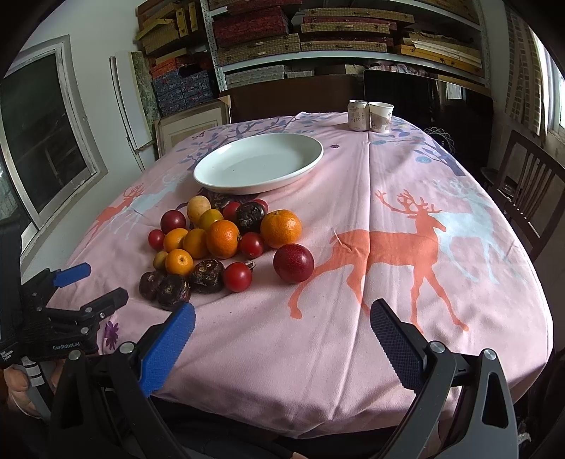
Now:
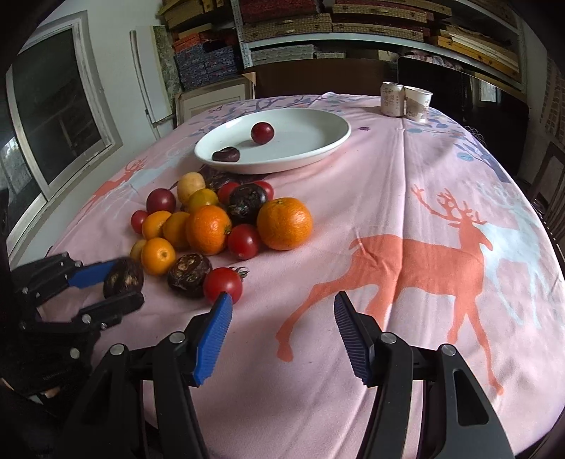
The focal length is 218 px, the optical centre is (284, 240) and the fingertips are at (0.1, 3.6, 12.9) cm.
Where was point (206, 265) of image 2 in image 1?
[220, 267]
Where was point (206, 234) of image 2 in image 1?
[225, 241]
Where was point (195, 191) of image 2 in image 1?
[204, 210]
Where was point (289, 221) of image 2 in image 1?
[285, 226]
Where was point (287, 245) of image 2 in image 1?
[284, 243]
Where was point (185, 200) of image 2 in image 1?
[196, 218]
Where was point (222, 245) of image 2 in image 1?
[236, 249]
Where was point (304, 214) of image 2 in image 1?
[295, 220]
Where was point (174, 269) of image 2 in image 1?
[196, 271]
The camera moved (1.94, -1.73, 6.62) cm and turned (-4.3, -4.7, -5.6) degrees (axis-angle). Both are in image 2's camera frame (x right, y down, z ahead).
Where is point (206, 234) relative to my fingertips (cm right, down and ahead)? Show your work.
Match in image 1: (225, 241)
Lens distortion: small
Without the rotation = (225, 241) rotated by (4.3, 4.7, 5.6) degrees = (245, 220)
Shift in x = 245 - 206 = 39 px
Pixels from centre = 245 - 284 = -39 px
Depth = (focal length * move right - pixels from centre * move ahead) / shift = (218 * 1.94 - (-39) * 6.62) / 39 = (422.92 - (-258.18)) / 39 = 681.1 / 39 = 17.5 cm
Right of the camera ≈ -6.5 cm
Down from the camera ≈ -0.5 cm
Offset = (right, down, depth) - fingertips = (-6.5, -0.5, 17.5) - (0.1, 3.6, 12.9) = (-6.6, -4.1, 4.6) cm
Between the fingers? no
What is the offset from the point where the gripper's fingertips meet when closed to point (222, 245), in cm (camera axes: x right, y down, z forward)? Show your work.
Match in image 1: (236, 249)
Lens distortion: small
Without the rotation = (236, 249) rotated by (4.3, 4.7, 5.6) degrees = (255, 229)
Shift in x = 255 - 222 = 33 px
Pixels from centre = 255 - 284 = -29 px
Depth = (focal length * move right - pixels from centre * move ahead) / shift = (218 * 1.94 - (-29) * 6.62) / 33 = (422.92 - (-191.98)) / 33 = 614.9 / 33 = 18.6 cm
Right of the camera = (x - centre x) * depth / focal length = (222 - 284) * 18.6 / 218 = -5.3 cm
Down from the camera = (y - centre y) * depth / focal length = (245 - 240) * 18.6 / 218 = 0.4 cm
Offset = (right, down, depth) - fingertips = (-5.3, 0.4, 18.6) - (0.1, 3.6, 12.9) = (-5.4, -3.2, 5.7) cm
Between the fingers? no
